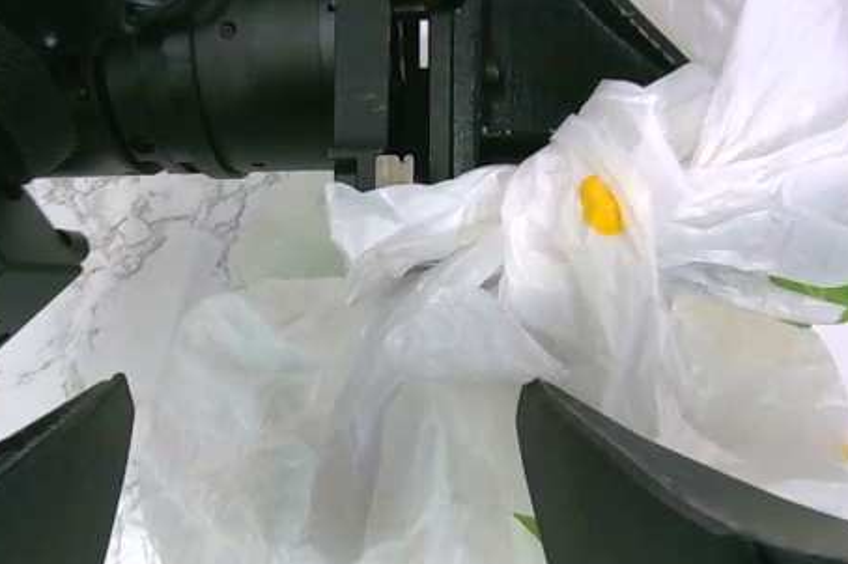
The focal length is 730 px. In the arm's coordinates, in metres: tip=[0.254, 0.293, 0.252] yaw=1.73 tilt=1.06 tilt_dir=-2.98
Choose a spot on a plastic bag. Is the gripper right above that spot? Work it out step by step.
Plastic bag: at (466, 286)
Going straight down, the gripper lands at: (322, 427)
Error right in the image ≈ 0.024 m
Error up in the image ≈ 0.016 m
Image right, in the arm's axes = (cos(yaw), sin(yaw)) = (cos(1.73), sin(1.73)) = (-0.159, 0.987)
Image up, in the arm's axes = (-sin(yaw), cos(yaw)) = (-0.987, -0.159)
Move = error right × image right + error up × image up = 0.024 × (-0.159, 0.987) + 0.016 × (-0.987, -0.159) = (-0.020, 0.021) m
Target = tip + move = (0.254, 0.293) + (-0.020, 0.021) = (0.234, 0.314) m
Length of the move = √((-0.020)² + 0.021²) = 0.029 m
Lined up (within 0.02 m)? 0.029 ≥ 0.02, so no
